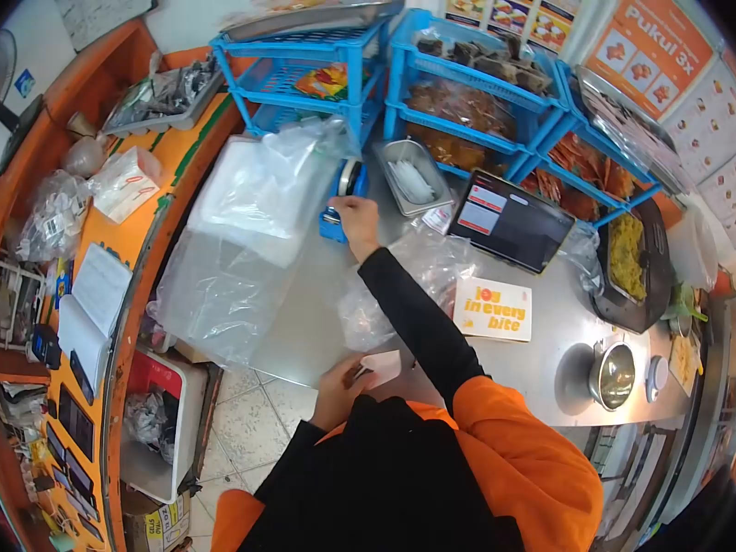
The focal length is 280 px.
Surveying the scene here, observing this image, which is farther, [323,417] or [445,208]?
[445,208]

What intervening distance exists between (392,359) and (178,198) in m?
0.663

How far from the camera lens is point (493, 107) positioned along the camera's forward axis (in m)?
0.489

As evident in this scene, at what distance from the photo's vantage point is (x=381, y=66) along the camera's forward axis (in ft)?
1.590

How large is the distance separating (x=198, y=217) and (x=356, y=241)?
40.9cm

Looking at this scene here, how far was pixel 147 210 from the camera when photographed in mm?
592

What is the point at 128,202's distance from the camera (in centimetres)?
52.4

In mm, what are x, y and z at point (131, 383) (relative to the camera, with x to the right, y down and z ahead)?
(-1139, 522, 933)

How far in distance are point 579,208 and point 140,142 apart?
4.414ft

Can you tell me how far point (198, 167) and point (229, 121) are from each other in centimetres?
18.6

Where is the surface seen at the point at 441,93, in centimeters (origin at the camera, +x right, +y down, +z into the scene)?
(15.8, -38.1, 49.0)

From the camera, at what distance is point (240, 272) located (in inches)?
20.96

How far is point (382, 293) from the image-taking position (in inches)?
16.53

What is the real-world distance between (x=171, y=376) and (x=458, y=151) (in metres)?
1.424

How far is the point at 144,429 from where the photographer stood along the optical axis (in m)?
0.888

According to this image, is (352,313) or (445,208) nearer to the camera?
(352,313)

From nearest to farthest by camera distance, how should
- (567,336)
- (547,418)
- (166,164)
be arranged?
(547,418) → (567,336) → (166,164)

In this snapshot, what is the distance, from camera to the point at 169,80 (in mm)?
568

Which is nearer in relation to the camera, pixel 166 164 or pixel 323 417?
pixel 323 417

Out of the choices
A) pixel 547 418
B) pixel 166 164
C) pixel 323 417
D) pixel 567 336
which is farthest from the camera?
pixel 166 164

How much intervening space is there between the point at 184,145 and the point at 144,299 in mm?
442

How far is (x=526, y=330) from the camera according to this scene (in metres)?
0.477

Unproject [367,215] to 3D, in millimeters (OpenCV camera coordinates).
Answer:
(0, -95, 443)
